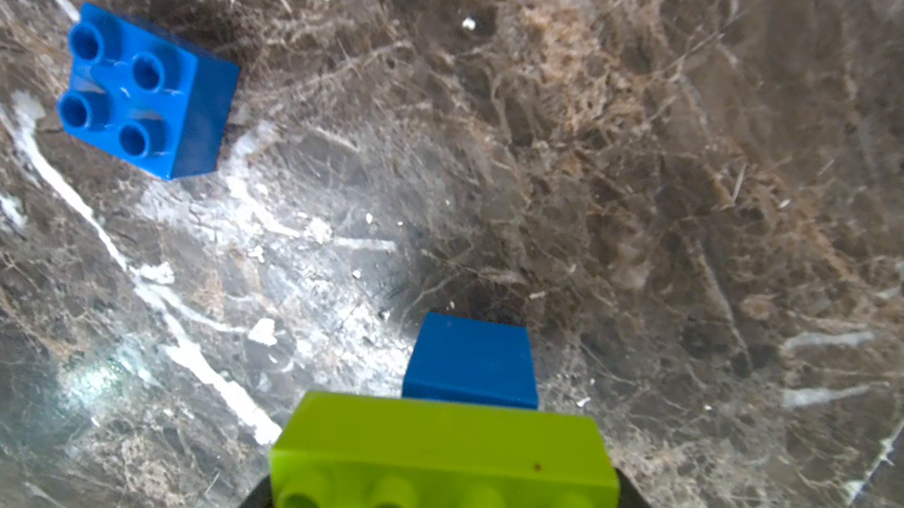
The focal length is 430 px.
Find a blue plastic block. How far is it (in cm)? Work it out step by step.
Pixel: (145, 103)
Edges: (115, 155), (172, 36)
Span in the image = √((172 − 115)² + (155 − 36)²) = 132 px
Real span ≈ 3.2 cm
Depth = focal length × real span / span in the image = 430 × 3.2 / 132 = 10.4 cm
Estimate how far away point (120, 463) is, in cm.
16.6
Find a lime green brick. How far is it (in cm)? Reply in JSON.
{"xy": [444, 506], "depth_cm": 7.8}
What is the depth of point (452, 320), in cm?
13.0
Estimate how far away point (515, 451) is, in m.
0.081
